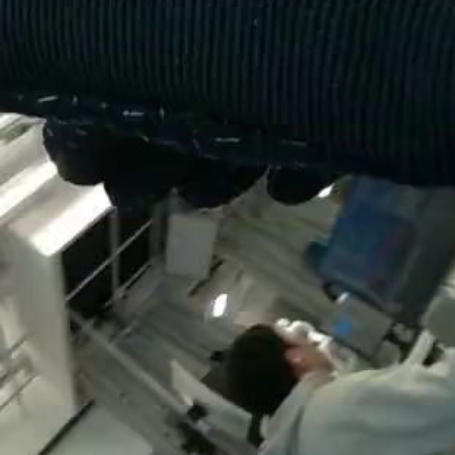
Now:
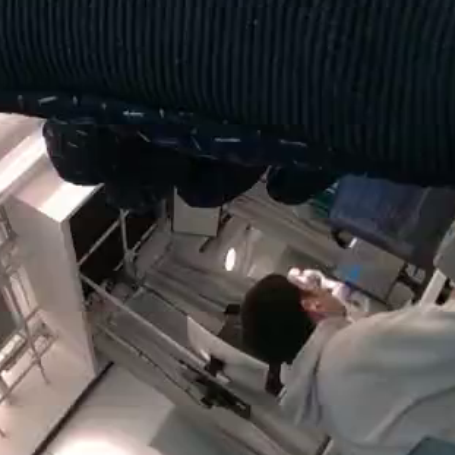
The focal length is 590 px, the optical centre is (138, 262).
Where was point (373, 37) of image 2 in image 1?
on the gripper
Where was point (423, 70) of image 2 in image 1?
on the gripper
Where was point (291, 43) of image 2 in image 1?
on the gripper
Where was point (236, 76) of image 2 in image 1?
on the gripper
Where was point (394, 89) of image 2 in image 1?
on the gripper
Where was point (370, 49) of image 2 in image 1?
on the gripper
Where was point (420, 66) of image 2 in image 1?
on the gripper
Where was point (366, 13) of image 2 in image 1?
on the gripper
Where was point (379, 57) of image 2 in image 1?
on the gripper
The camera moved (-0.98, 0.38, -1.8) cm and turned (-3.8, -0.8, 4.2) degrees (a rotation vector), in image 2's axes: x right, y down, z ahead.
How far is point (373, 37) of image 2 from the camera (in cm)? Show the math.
Match in image 1: it moves with the camera, so can't triangulate
Estimated depth ≈ 5.9 cm
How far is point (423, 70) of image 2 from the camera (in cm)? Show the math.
Match in image 1: it moves with the camera, so can't triangulate
Estimated depth ≈ 5.8 cm
